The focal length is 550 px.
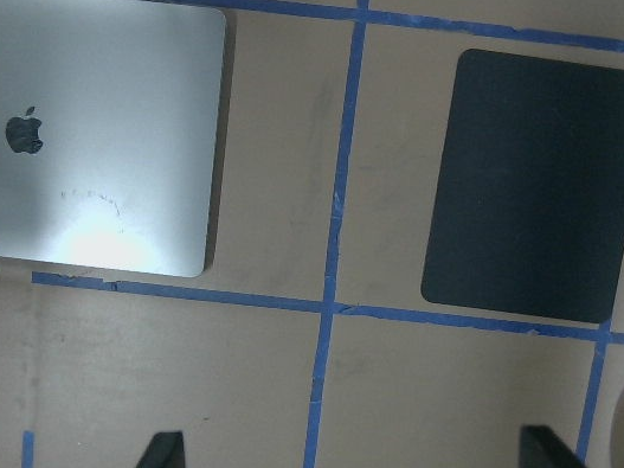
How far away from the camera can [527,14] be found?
441mm

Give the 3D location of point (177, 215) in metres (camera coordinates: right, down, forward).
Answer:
(-0.110, -0.015, 0.450)

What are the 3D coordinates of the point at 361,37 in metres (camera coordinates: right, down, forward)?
(0.040, -0.157, 0.442)

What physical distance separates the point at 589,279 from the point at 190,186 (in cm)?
34.1

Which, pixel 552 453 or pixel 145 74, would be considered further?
pixel 145 74

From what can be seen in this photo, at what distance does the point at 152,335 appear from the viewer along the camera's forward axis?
1.534ft

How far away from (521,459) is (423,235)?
324 millimetres

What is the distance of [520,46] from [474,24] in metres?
0.041

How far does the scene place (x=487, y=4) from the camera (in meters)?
0.440

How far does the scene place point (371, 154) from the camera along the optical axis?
452mm

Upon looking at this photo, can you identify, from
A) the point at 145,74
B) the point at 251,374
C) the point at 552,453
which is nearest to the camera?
the point at 552,453

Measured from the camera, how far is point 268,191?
0.455 meters

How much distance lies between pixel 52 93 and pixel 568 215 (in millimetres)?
430

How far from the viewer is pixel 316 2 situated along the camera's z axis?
43.9 centimetres

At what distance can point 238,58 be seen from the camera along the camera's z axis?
0.443m

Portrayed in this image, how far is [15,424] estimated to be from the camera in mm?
475

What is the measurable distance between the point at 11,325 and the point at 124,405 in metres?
0.118

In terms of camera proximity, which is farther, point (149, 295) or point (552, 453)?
point (149, 295)

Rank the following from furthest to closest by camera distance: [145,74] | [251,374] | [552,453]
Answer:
1. [251,374]
2. [145,74]
3. [552,453]

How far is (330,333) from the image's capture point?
46.9cm

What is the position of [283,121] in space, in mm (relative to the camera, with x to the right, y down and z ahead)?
(-23, -91, 449)

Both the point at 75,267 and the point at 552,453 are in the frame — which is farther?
the point at 75,267

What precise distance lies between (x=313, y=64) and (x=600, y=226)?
0.894 feet
